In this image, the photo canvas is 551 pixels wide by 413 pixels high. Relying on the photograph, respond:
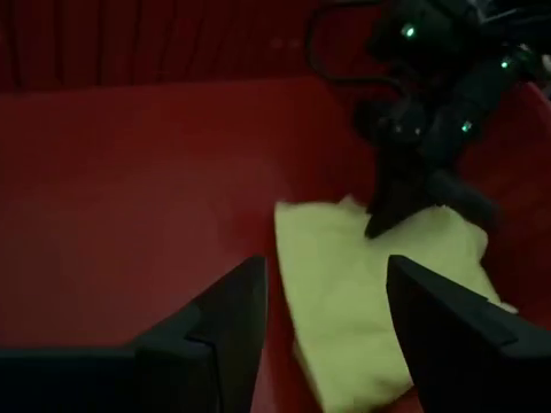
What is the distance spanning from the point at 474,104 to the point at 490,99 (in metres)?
0.015

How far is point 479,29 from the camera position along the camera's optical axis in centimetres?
27.8

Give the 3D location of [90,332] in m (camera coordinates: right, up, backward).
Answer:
(-0.133, -0.091, -0.275)

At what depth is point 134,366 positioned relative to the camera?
36 millimetres

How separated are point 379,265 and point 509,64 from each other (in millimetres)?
202

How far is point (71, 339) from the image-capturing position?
0.883 ft

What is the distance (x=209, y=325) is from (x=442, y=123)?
0.287m

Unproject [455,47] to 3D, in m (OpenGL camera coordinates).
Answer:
(0.144, 0.128, -0.289)

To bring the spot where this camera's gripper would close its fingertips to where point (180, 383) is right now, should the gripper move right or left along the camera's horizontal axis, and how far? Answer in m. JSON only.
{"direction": "left", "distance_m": 0.030}

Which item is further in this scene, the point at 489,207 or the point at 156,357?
the point at 489,207

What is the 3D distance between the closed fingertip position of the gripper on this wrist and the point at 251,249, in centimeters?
25.1

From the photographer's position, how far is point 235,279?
8.6 centimetres

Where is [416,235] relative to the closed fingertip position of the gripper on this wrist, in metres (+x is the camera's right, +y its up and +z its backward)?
(0.123, -0.009, -0.254)

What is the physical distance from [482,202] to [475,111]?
7.5 centimetres

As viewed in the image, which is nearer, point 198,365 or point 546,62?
point 198,365

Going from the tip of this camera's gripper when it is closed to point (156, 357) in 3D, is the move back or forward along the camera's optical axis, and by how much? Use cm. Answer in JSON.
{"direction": "back", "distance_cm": 6.7}

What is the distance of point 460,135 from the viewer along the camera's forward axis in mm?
295

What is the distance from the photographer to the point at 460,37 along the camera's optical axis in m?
0.285

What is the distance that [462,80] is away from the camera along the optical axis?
298mm

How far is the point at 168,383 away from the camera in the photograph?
0.044m

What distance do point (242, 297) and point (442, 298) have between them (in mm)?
42

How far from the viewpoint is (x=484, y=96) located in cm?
29.3

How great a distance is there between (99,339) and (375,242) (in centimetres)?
25.1

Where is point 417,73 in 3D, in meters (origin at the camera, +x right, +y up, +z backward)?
(0.123, 0.115, -0.315)
